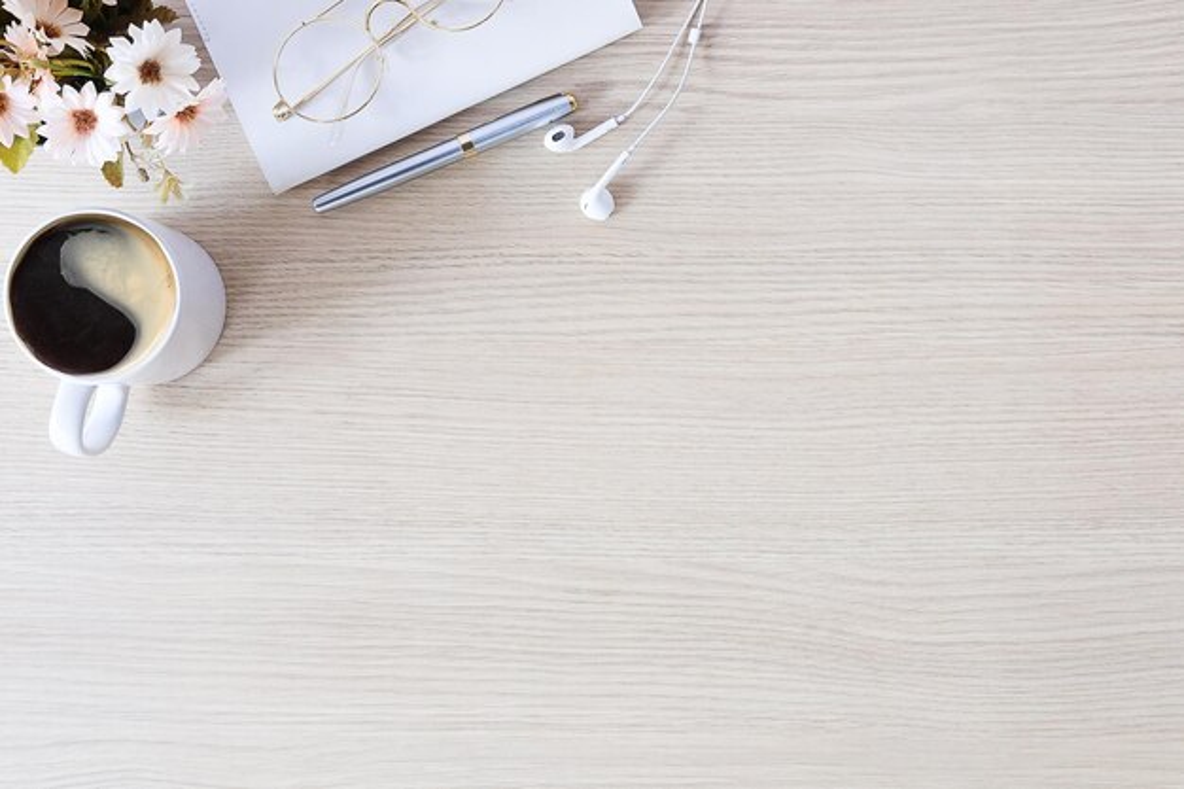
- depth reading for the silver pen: 858 millimeters
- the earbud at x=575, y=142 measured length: 37 millimeters
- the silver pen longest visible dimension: 137 millimeters
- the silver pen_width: 11 millimeters
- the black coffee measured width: 77 millimeters
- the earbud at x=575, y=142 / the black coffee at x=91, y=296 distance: 241 millimeters
